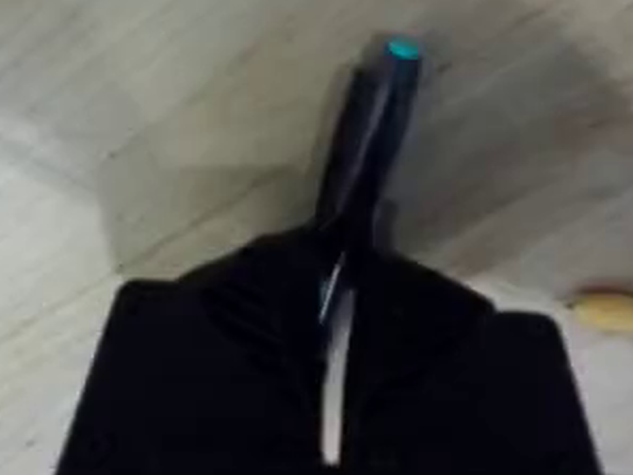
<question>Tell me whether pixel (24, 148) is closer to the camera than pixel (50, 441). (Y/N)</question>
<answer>Y.</answer>
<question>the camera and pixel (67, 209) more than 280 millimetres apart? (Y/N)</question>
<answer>N.</answer>
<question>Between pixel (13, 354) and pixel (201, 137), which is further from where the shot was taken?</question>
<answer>pixel (13, 354)</answer>
